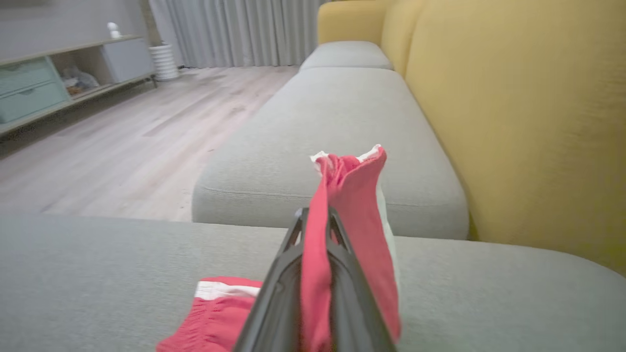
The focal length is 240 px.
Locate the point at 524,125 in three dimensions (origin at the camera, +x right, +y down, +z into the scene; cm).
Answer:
(33.3, -11.0, 36.9)

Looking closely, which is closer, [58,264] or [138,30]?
[58,264]

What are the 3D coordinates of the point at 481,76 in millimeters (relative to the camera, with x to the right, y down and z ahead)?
(358, -255, 501)

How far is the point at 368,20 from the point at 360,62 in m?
1.096

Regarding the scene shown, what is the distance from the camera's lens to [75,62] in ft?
6.495

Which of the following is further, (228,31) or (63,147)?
(228,31)

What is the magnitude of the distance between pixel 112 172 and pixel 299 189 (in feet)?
4.055

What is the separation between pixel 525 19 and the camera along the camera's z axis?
0.389 meters

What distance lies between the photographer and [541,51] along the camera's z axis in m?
0.343

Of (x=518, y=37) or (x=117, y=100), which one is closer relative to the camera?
(x=518, y=37)

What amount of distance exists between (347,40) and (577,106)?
7.807 ft

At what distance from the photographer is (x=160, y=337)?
20.7 centimetres

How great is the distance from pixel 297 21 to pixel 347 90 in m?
2.725

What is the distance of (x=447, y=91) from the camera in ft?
2.194

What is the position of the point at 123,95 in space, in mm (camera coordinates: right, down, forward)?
(-1903, -1007, 2360)

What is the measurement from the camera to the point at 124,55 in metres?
2.086

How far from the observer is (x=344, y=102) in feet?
2.448

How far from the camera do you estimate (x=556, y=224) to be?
14.25 inches

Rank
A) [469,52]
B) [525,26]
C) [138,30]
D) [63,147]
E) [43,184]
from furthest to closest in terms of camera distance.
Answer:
[138,30] > [63,147] > [43,184] > [469,52] > [525,26]

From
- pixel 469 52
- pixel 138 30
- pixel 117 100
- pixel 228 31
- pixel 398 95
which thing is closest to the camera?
pixel 469 52

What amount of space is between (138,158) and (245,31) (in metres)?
2.567

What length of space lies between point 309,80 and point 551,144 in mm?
863

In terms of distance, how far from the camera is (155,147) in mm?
1384
